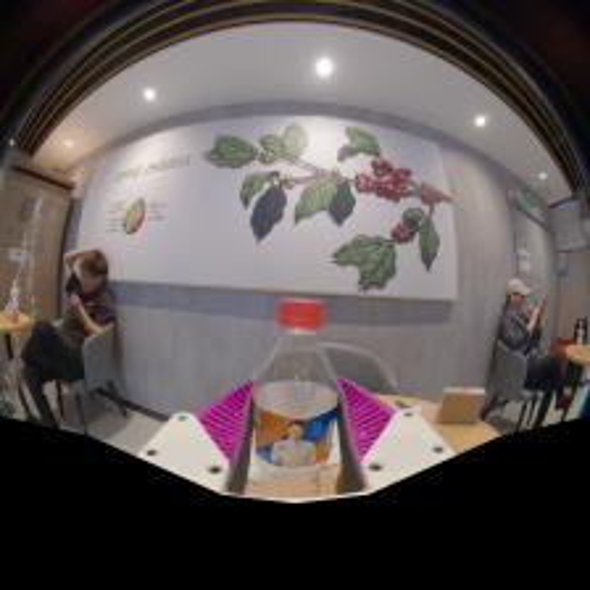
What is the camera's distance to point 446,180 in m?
1.272

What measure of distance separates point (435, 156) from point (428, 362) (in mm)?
1521

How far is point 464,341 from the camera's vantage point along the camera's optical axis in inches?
51.70

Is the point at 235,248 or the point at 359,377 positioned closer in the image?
the point at 359,377

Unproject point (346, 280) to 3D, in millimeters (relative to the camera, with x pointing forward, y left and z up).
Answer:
(1275, -287, 76)

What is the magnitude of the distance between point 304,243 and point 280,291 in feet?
0.975

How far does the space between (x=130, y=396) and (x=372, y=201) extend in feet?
7.467

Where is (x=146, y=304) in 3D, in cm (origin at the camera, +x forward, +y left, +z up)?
(133.6, 101.7, -7.0)

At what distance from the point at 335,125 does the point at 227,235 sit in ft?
3.542

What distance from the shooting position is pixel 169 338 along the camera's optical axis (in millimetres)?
1336

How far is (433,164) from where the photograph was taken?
1270 mm

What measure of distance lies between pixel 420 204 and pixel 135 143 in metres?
2.339

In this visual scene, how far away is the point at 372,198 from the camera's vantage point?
1.268m

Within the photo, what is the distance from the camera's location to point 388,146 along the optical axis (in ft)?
4.166

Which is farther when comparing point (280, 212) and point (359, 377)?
point (280, 212)

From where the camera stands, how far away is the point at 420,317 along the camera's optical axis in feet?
4.291

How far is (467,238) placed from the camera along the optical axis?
130.8 centimetres

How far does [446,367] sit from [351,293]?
92.1 cm

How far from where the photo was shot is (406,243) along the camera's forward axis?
1270 millimetres

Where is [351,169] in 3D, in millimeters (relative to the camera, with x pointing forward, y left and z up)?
(1269, -354, 779)
